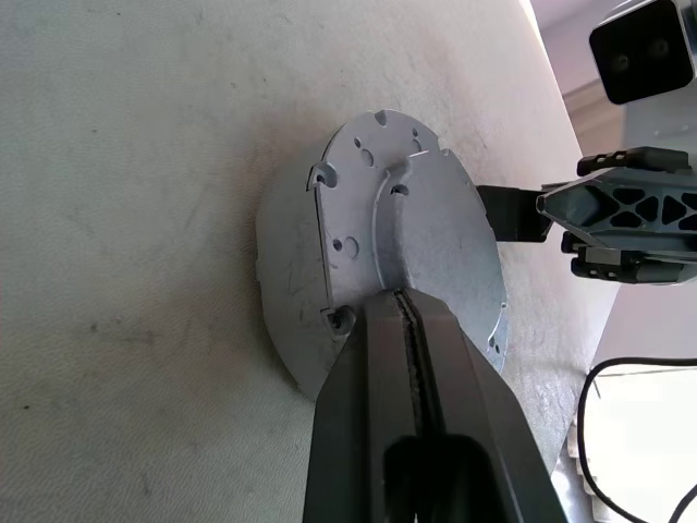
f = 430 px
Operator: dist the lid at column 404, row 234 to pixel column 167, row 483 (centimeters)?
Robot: 7.9 centimetres
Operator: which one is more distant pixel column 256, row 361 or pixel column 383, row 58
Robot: Pixel column 383, row 58
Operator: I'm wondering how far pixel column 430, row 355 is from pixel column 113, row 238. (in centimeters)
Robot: 7.2 centimetres
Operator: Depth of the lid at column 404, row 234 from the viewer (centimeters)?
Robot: 11.2 centimetres
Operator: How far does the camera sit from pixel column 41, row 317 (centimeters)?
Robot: 8.1 centimetres
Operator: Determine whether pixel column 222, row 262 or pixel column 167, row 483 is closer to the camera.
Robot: Pixel column 167, row 483
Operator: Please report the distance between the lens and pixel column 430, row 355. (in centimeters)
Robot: 6.9 centimetres
